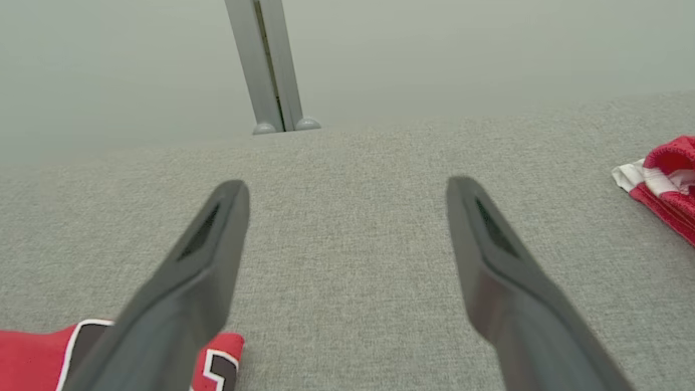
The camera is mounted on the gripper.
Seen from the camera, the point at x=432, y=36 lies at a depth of 683 millimetres.
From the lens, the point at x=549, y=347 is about 71 millimetres away.
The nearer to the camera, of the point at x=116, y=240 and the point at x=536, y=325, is the point at x=536, y=325.
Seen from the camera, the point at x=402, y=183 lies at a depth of 351 millimetres.
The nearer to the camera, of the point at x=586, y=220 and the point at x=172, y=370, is the point at x=172, y=370.
